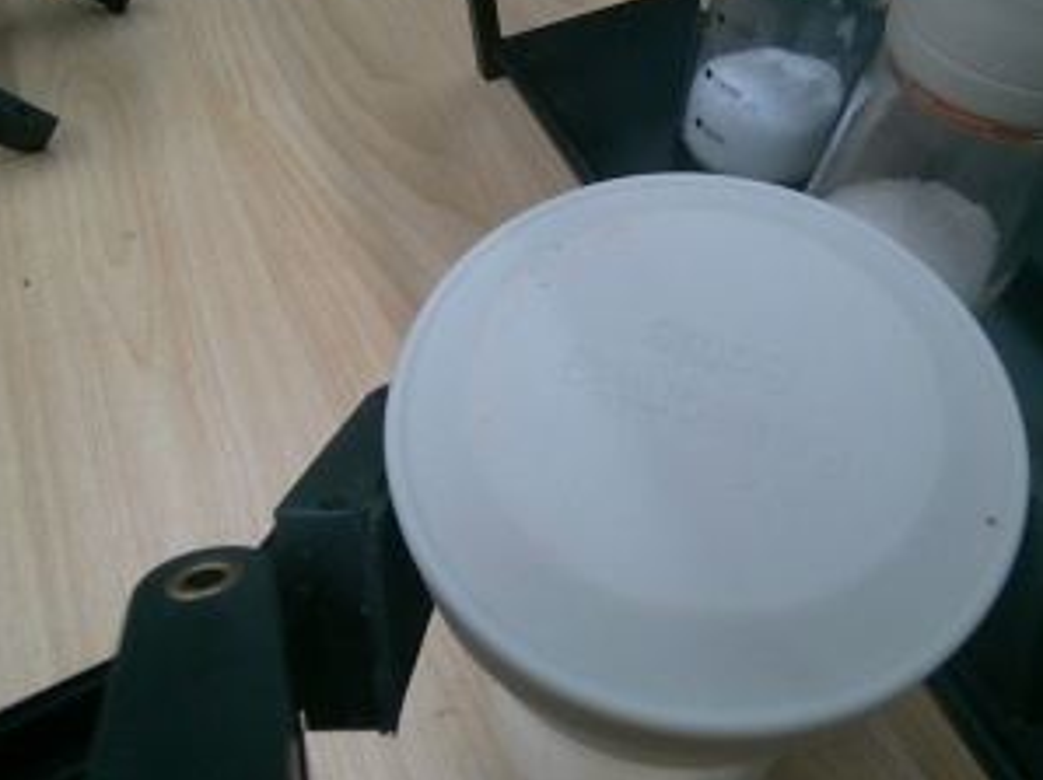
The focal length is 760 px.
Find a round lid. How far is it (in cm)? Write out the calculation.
Pixel: (708, 445)
Opposite edges: (546, 203), (860, 713)
Span in pixels = √((860 − 546)² + (713 − 203)²) = 599 px
Physical span ≈ 5.9 cm
Depth = focal length × physical span ÷ span in pixels = 760 × 5.9 ÷ 599 = 7.5 cm
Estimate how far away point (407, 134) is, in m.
0.322
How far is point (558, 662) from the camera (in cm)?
6.1
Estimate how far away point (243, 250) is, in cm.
28.7
